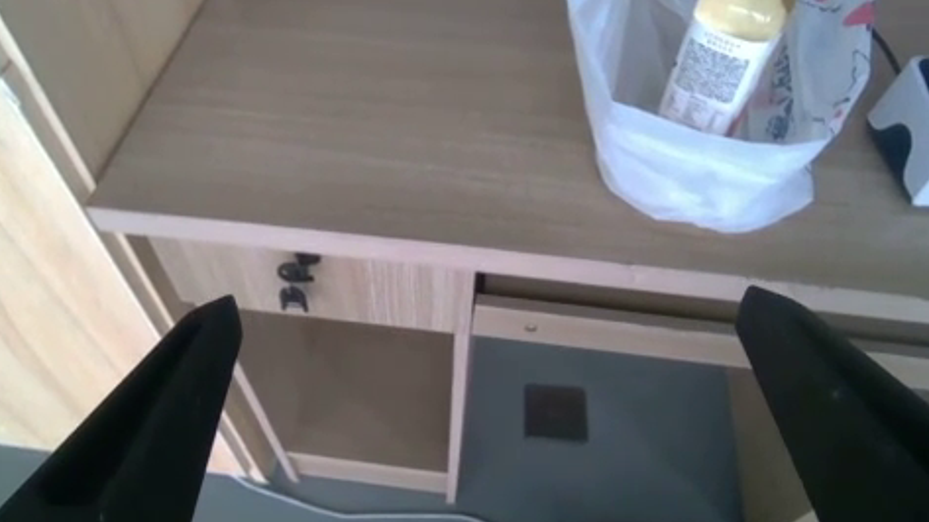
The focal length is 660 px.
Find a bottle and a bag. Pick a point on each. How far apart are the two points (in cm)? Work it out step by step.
Bottle: pixel (704, 65), depth: about 45.9 cm
Bag: pixel (721, 183), depth: about 44.4 cm
Difference across the image: about 8.8 cm
Depth difference = 45.9 - 44.4 = 1.5 cm
Straight-line distance = sqrt(difference across the image^2 + depth difference^2) = sqrt(8.8^2 + 1.5^2) = 8.9 cm
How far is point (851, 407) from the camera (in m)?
0.10
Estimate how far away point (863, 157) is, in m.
0.54
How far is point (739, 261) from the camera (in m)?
0.48
